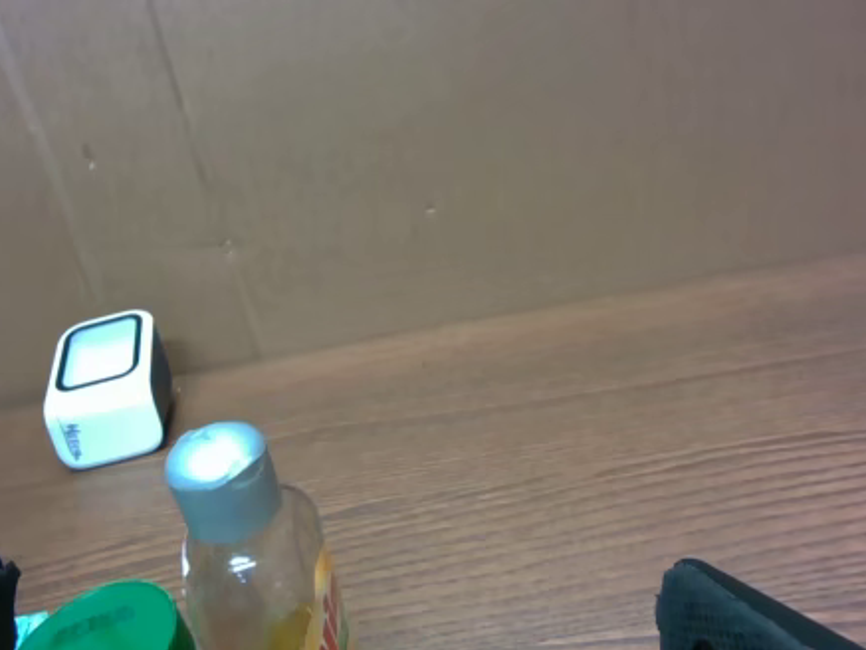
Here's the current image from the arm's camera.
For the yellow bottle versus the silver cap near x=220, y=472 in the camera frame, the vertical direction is down.
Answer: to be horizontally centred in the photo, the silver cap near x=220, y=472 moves right.
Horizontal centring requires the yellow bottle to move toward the right.
